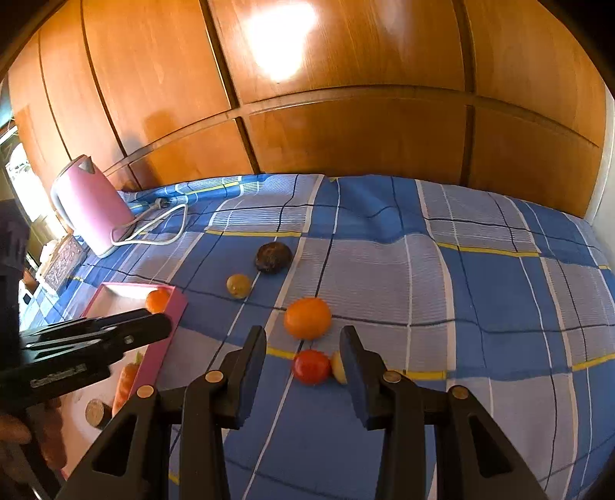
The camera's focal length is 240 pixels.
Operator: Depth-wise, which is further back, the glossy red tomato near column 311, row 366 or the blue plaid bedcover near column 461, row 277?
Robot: blue plaid bedcover
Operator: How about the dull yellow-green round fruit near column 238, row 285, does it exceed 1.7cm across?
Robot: Yes
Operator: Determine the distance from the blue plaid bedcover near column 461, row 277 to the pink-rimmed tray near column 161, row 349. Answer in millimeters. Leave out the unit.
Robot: 333
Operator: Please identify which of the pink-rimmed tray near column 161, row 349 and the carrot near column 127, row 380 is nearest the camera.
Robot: carrot
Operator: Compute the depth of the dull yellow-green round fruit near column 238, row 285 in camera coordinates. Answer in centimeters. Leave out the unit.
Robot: 25
